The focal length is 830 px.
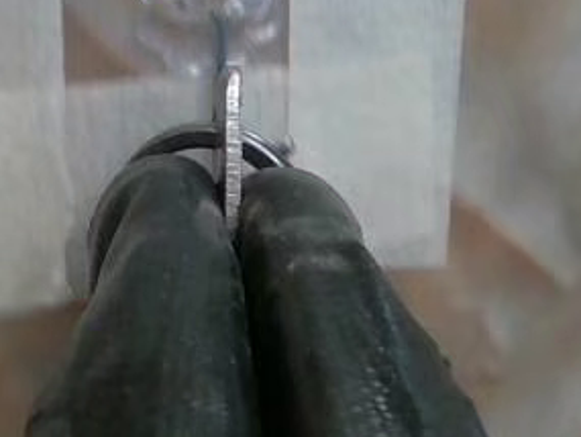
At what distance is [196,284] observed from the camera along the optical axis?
2.55 inches

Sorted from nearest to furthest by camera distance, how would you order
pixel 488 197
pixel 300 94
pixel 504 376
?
pixel 300 94, pixel 488 197, pixel 504 376

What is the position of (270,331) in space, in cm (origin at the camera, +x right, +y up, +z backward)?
(-0.2, -0.9, -6.5)

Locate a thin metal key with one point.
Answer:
[233,117]

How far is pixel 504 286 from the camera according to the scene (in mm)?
169

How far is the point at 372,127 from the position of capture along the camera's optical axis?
13.8 centimetres

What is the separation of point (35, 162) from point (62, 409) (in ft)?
0.197

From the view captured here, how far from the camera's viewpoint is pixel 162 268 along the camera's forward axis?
67 mm

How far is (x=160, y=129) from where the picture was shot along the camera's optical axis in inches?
4.69

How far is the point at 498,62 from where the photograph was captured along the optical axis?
0.485ft

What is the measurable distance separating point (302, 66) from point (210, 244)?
0.191ft

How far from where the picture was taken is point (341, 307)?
65mm

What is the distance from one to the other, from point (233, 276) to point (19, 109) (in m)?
0.053

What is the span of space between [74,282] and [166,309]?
65 millimetres

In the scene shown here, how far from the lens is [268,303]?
0.068 meters

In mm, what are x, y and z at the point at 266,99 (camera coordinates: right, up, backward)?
(-4, 18, -126)

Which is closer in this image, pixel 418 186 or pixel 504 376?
pixel 418 186

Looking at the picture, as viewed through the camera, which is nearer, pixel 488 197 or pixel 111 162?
pixel 111 162
